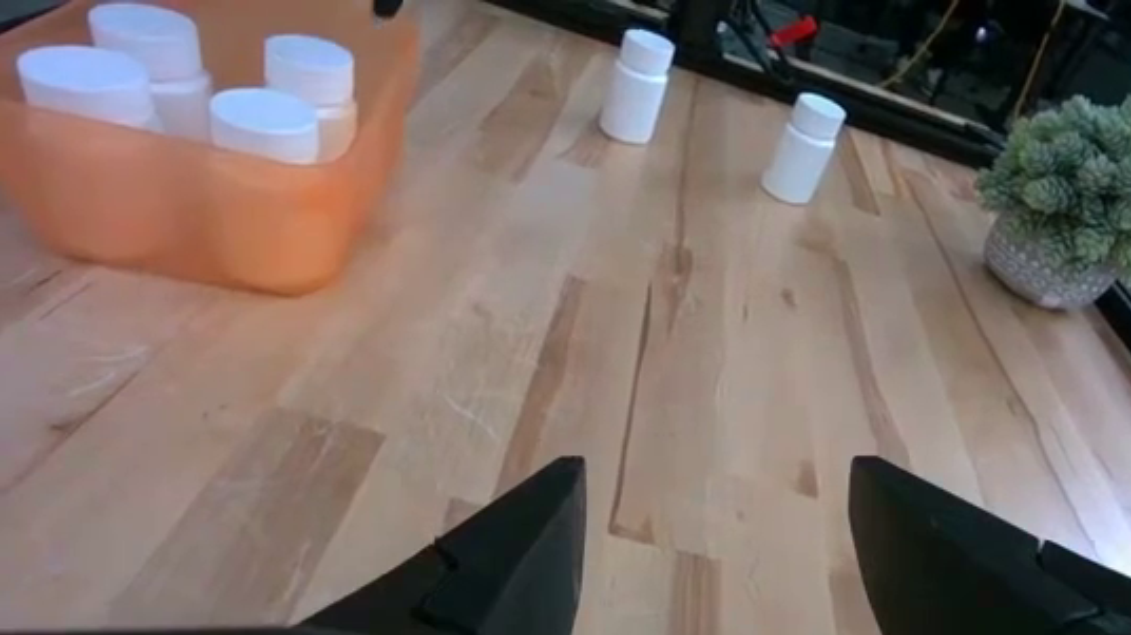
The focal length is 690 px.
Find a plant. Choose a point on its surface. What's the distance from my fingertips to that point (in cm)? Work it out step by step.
Where the fingertips would meet: pixel (734, 495), depth ≈ 10.9 cm
Plant: pixel (1096, 195), depth ≈ 44.3 cm
Ahead = object depth - fingertip depth = 44.3 - 10.9 = 33.4 cm
Right of the fingertips ≈ 26.8 cm
Down from the fingertips ≈ -13.8 cm
Straight-line distance = √(ahead² + right² + down²) = √(33.4² + 26.8² + (-13.8)²) = 45.0 cm
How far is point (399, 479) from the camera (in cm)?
25.0
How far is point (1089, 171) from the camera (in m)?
0.43
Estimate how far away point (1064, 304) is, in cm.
50.9
